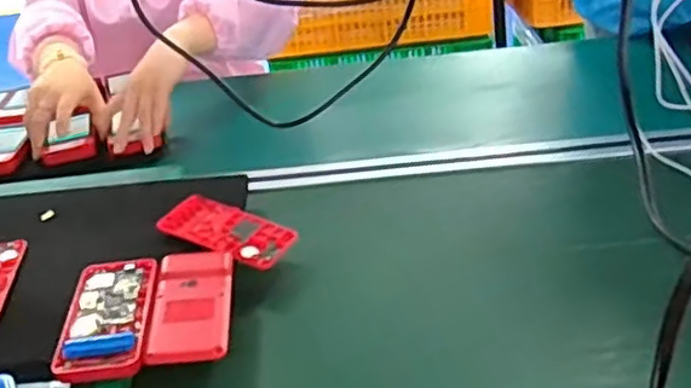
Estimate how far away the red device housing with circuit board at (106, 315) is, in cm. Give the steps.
Endpoints: (115, 261), (93, 383)
Actual span ≈ 9.7 cm
Span in pixels = sqrt((115 - 93)^2 + (383 - 261)^2) = 124 px
Focal length ≈ 730 px
Depth = focal length * actual span / span in pixels = 730 * 9.7 / 124 = 57.1 cm
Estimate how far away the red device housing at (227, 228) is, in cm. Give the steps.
Endpoints: (171, 209), (285, 253)
Actual span ≈ 11.2 cm
Span in pixels = sqrt((285 - 171)^2 + (253 - 209)^2) = 122 px
Depth = focal length * actual span / span in pixels = 730 * 11.2 / 122 = 67.0 cm
